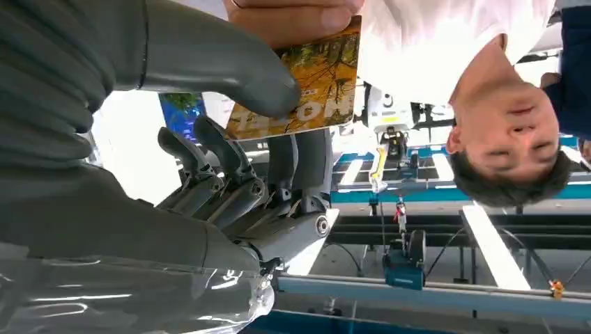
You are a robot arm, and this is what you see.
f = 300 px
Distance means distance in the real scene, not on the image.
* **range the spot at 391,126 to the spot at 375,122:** 0.08 m
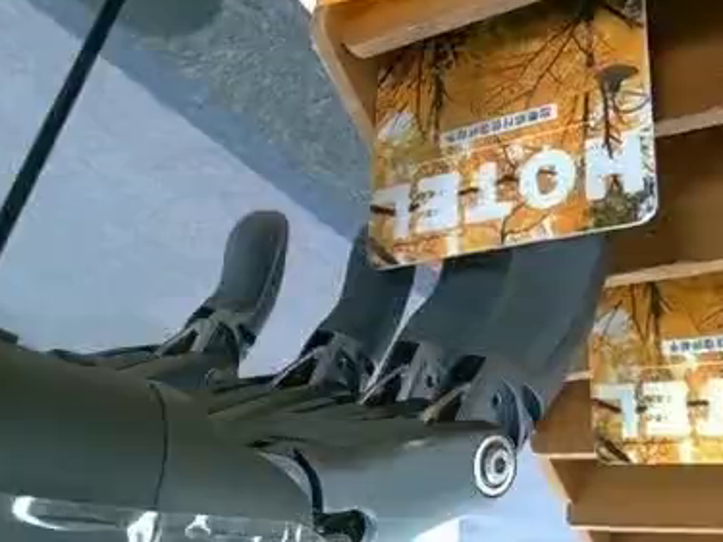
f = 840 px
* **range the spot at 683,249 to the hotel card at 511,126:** 0.04 m
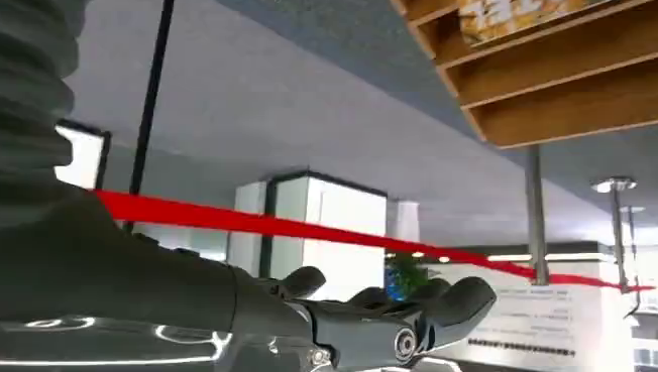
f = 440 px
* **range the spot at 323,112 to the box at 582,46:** 2.16 m
